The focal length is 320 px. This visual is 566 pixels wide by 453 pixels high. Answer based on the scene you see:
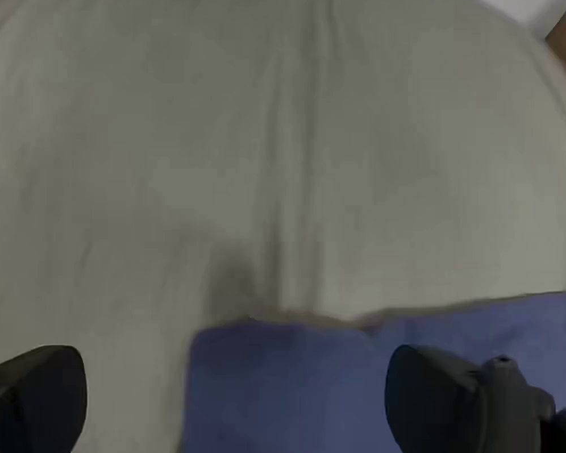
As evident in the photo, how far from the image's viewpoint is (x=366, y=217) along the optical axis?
0.209m

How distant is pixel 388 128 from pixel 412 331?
0.158 metres

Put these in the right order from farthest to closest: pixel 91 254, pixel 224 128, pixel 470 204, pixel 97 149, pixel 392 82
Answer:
pixel 392 82 → pixel 470 204 → pixel 224 128 → pixel 97 149 → pixel 91 254

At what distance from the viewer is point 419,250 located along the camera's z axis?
0.688 ft

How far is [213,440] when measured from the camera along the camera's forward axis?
0.135 metres

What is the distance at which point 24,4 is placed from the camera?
0.719 ft

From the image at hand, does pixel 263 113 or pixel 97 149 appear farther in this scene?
pixel 263 113

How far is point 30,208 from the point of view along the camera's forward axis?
0.500 ft

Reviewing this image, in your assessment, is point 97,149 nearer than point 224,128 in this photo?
Yes

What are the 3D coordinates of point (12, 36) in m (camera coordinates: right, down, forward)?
(-0.256, -0.184, 0.198)

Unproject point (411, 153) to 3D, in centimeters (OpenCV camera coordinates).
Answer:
(10.5, -5.7, 24.5)

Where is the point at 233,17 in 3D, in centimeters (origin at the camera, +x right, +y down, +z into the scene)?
(-4.2, -20.1, 26.6)

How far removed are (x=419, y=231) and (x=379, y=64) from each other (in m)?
0.177

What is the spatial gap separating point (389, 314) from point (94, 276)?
0.169m

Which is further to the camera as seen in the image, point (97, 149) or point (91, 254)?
point (97, 149)

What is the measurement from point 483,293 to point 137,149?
0.861 ft

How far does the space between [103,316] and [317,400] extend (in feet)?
0.393

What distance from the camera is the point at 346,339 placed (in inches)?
6.81

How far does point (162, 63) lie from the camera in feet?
0.724

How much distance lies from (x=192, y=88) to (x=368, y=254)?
0.169m

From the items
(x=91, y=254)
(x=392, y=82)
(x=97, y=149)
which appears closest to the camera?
(x=91, y=254)

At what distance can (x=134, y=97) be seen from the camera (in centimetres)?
20.2

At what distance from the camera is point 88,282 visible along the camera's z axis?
148mm
